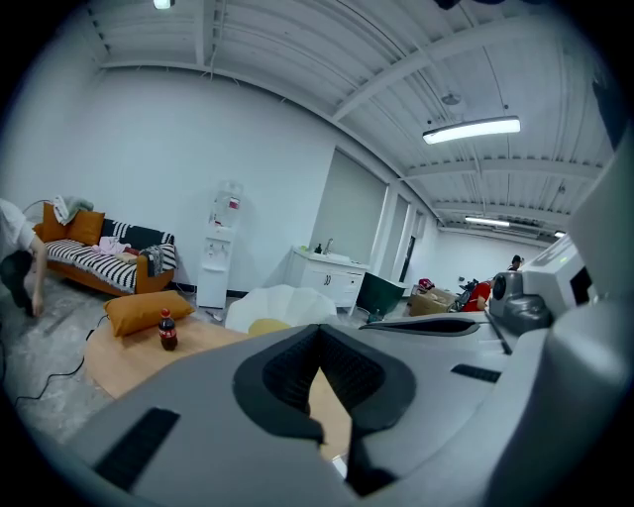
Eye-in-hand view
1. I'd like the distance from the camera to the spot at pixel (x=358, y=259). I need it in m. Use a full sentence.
The spot at pixel (x=358, y=259) has a depth from the camera of 2.699 m.
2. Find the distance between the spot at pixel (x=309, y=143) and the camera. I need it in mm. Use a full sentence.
The range from the camera to the spot at pixel (x=309, y=143) is 1766 mm.
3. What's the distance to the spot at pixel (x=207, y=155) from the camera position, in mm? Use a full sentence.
The estimated depth of the spot at pixel (x=207, y=155) from the camera is 1241 mm.
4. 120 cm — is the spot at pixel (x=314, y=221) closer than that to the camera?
nope
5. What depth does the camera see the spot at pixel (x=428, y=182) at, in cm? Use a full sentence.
Looking through the camera, the spot at pixel (x=428, y=182) is about 269.2 cm away.
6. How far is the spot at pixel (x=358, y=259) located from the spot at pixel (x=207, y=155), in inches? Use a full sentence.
The spot at pixel (x=207, y=155) lies at a distance from the spot at pixel (x=358, y=259) of about 106.4 in.
